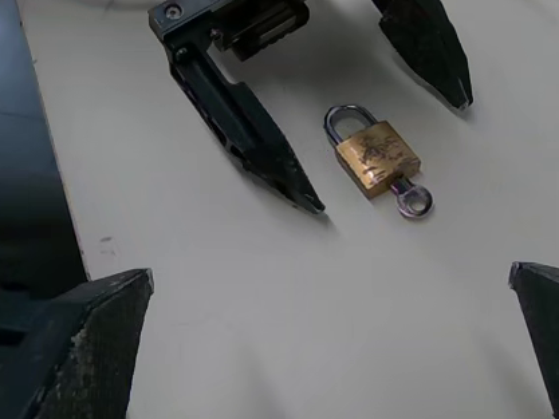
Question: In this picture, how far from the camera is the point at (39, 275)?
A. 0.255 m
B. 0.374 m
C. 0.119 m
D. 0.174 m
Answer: B

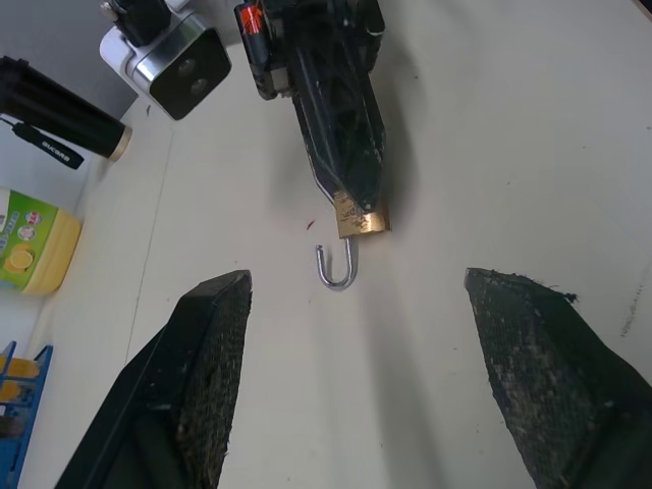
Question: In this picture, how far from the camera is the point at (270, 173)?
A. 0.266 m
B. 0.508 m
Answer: A

